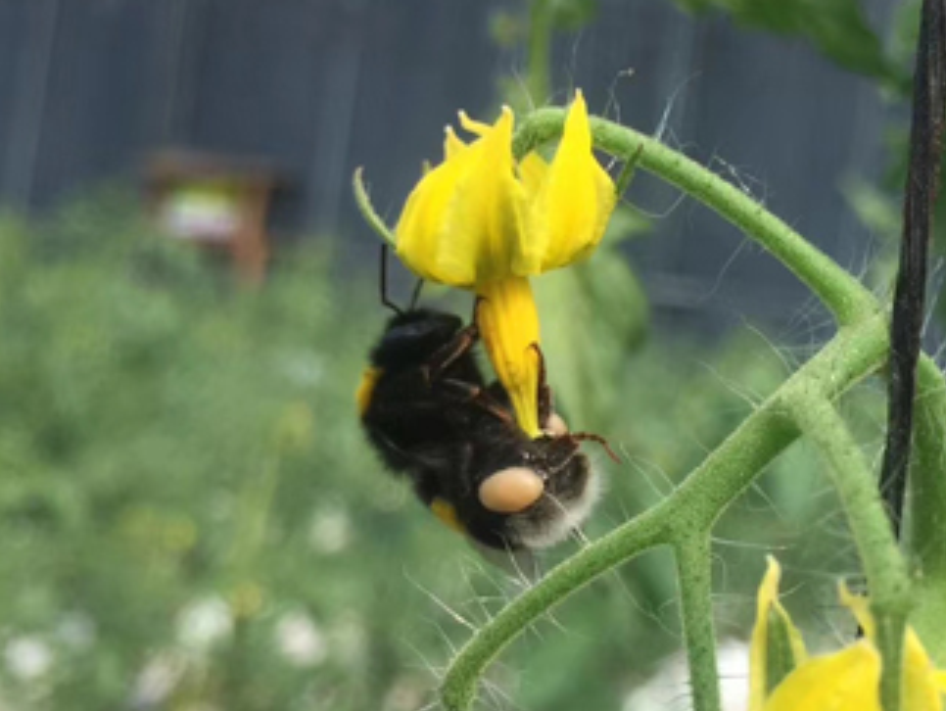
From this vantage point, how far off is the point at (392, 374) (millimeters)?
Approximately 206 millimeters.
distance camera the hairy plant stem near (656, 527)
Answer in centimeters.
About 15 centimeters.
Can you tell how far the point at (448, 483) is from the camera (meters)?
0.20 meters, roughly.
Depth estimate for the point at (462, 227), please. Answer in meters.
Close to 0.15 meters.
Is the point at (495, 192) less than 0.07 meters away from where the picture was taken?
no
